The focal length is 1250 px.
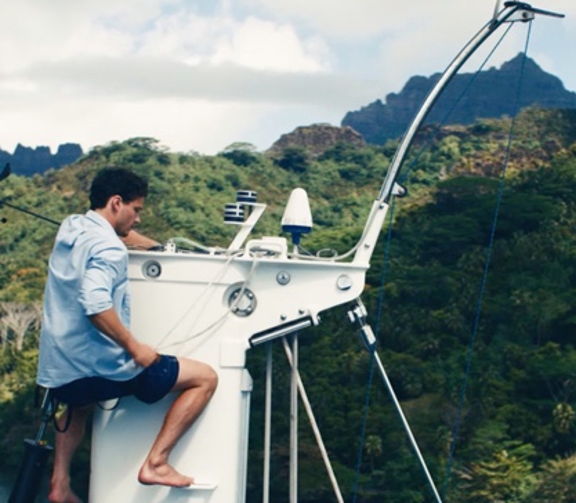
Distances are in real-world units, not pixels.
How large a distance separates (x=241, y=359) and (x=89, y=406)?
1.79 ft

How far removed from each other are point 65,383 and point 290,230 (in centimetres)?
105

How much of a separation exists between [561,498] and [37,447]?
2992cm

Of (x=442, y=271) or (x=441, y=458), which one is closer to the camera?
(x=441, y=458)

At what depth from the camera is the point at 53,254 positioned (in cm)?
398

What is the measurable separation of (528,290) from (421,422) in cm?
711

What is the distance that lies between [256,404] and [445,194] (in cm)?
1861

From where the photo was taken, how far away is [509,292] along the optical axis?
44.2 meters

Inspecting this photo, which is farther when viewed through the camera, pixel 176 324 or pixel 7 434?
pixel 7 434

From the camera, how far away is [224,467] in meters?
3.93

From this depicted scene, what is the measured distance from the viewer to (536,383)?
129 ft

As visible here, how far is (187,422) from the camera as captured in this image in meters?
3.87

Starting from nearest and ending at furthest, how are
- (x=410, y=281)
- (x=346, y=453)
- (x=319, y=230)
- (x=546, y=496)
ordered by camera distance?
1. (x=546, y=496)
2. (x=346, y=453)
3. (x=410, y=281)
4. (x=319, y=230)

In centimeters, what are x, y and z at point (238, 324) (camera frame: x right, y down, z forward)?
(-16, 24, 406)

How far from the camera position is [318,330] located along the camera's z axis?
47.2 meters

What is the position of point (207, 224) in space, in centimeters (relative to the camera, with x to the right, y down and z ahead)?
(-507, -170, 7934)

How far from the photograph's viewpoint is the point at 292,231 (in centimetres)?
452

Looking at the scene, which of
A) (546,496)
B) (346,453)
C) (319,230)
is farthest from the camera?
(319,230)

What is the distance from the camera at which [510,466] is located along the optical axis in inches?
1378

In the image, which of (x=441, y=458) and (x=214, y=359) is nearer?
(x=214, y=359)

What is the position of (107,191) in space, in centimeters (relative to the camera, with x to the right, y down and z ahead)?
(-60, -20, 415)

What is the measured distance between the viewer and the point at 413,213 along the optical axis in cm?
5779

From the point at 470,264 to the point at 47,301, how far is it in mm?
43992
